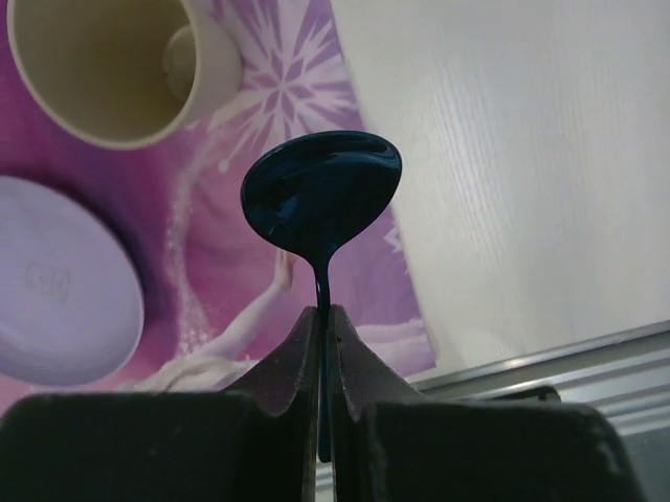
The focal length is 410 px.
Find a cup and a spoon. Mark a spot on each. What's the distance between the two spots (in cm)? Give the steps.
Cup: at (121, 72), depth ~ 24.1 cm
Spoon: at (317, 188), depth ~ 12.3 cm
Difference in the image plane ~ 15.0 cm
Depth difference = 24.1 - 12.3 = 11.8 cm
Distance = sqrt(difference in the image plane**2 + depth difference**2) = sqrt(15.0**2 + 11.8**2) = 19.1 cm
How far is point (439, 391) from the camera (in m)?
0.397
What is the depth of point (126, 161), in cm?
32.9
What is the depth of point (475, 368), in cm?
38.6
